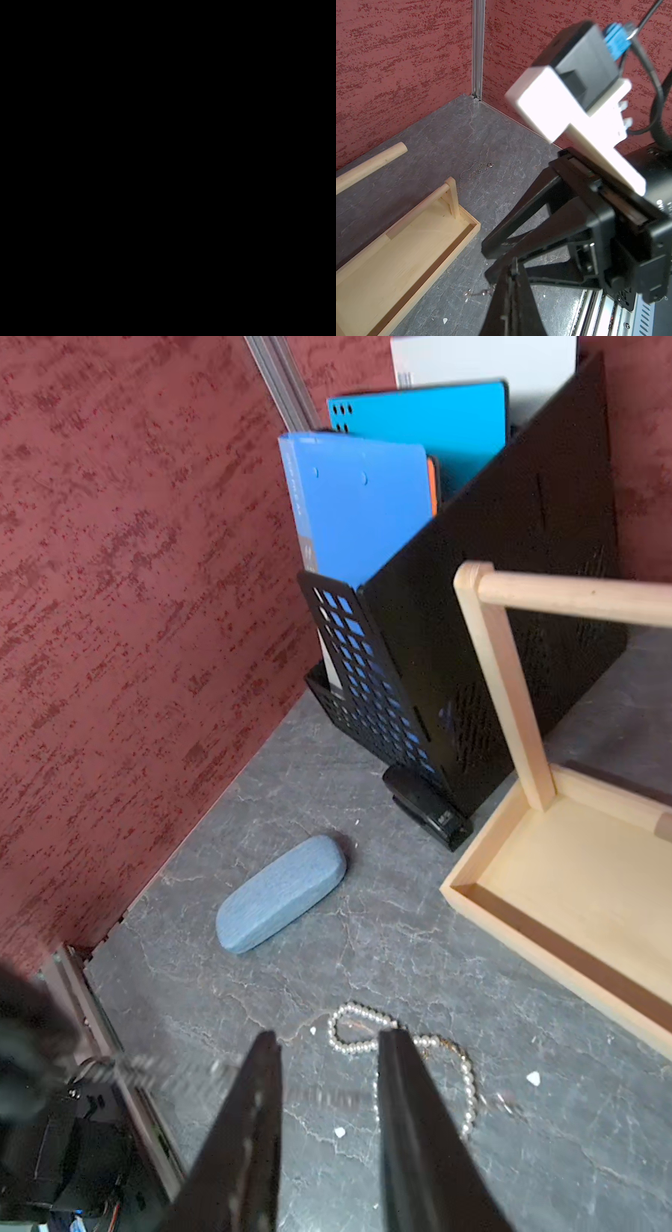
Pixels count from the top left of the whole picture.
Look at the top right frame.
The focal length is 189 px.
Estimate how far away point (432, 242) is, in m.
0.458
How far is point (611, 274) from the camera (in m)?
0.118
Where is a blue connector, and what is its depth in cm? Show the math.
Position in the image: (616, 40)
Endpoints: (607, 26), (624, 52)
Apparent size = √((624 − 607)² + (52 − 26)²) = 31 px
Physical size ≈ 1.5 cm
Depth = focal length × physical size / apparent size = 189 × 1.5 / 31 = 9.1 cm
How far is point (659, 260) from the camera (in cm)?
9.7
